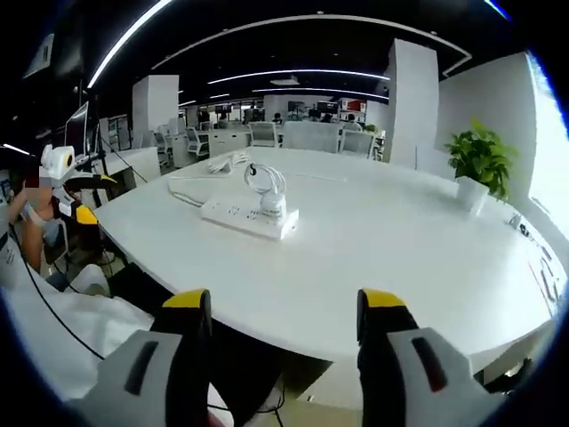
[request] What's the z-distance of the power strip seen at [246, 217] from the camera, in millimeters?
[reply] 360 mm from the camera.
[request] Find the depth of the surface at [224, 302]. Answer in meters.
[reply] It's about 0.215 m away.
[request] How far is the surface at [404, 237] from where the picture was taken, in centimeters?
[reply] The surface at [404, 237] sits about 34.8 cm away.
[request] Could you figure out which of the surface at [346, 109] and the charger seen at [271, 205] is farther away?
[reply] The more distant is the surface at [346, 109].
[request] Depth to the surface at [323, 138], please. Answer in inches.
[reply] About 53.1 in.
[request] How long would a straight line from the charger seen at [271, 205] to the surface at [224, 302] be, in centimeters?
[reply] It comes to 17.0 cm.
